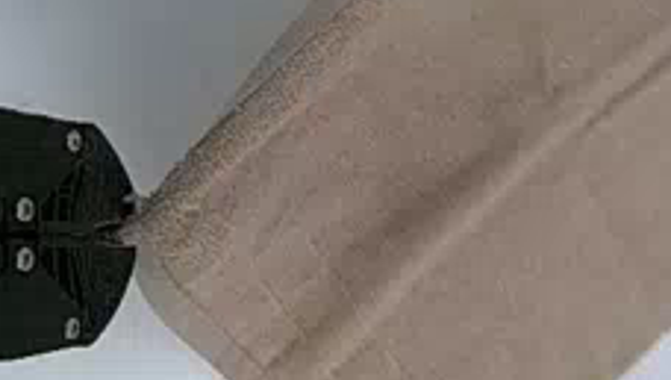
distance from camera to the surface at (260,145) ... 11.5 in
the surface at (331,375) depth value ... 12.7 in
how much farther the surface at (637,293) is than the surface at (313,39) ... 3.2 in
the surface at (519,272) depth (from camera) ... 13.5 in
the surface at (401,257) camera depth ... 12.5 in
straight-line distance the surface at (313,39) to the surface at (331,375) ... 6.5 in
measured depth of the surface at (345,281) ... 12.3 in
